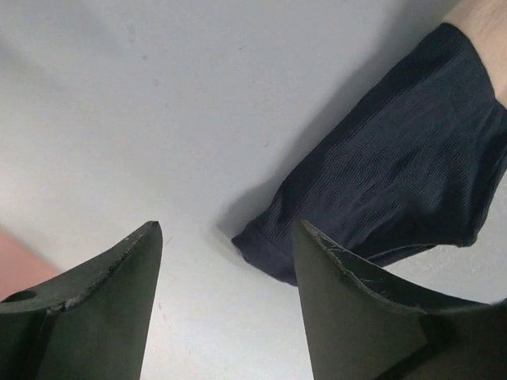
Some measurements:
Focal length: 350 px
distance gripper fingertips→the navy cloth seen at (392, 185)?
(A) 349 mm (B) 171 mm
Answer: B
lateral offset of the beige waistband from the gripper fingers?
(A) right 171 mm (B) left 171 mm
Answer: A
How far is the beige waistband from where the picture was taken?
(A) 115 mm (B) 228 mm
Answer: B
